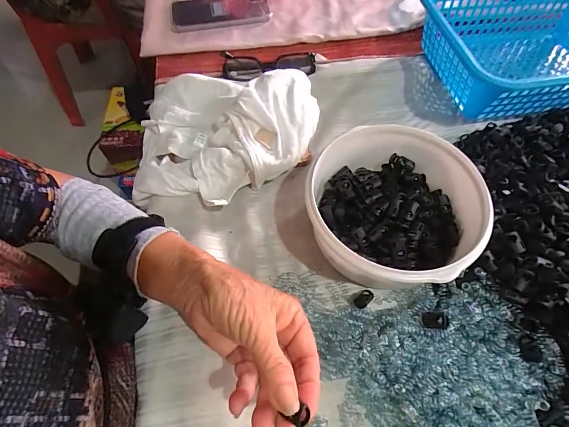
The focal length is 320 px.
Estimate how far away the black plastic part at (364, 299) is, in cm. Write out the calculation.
Edges: (355, 306), (371, 291)
Real size ≈ 2.1 cm
Apparent size = √((371 − 355)² + (306 − 291)²) = 22 px
Distance from the camera = focal length × real size ÷ apparent size = 320 × 2.1 ÷ 22 = 30.5 cm
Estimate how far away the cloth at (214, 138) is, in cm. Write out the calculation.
Edges: (141, 122), (318, 122)
Real size ≈ 21.5 cm
Apparent size = 318 − 141 = 177 px
Distance from the camera = focal length × real size ÷ apparent size = 320 × 21.5 ÷ 177 = 38.9 cm
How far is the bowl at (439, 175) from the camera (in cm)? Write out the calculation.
Edges: (306, 205), (493, 205)
Real size ≈ 18.5 cm
Apparent size = 493 − 306 = 187 px
Distance from the camera = focal length × real size ÷ apparent size = 320 × 18.5 ÷ 187 = 31.7 cm
